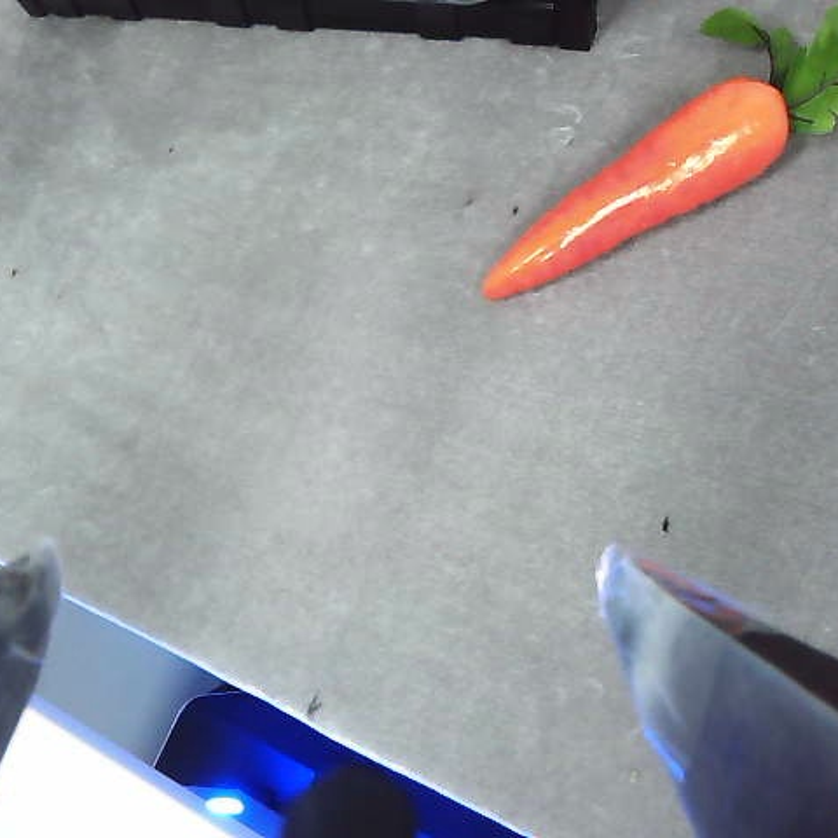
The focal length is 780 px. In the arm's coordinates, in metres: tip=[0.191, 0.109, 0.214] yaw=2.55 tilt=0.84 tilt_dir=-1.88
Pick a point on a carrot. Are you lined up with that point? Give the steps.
Carrot: pixel (728, 135)
Spot straight below the gripper: (485, 690)
Error right in the image ~ 0.120 m
Error up in the image ~ 0.210 m
Image right, in the arm's axes = (cos(yaw), sin(yaw)) = (cos(2.55), sin(2.55)) = (-0.830, 0.558)
Image up, in the arm's axes = (-sin(yaw), cos(yaw)) = (-0.558, -0.830)
Move = error right * image right + error up * image up = 0.120 * (-0.830, 0.558) + 0.210 * (-0.558, -0.830) = (-0.217, -0.107) m
Goal = tip + move = (0.191, 0.109) + (-0.217, -0.107) = (-0.026, 0.002) m
Length of the move = sqrt((-0.217)**2 + (-0.107)**2) = 0.242 m
Lined up (within 0.02 m)? 0.242 >= 0.02, so no
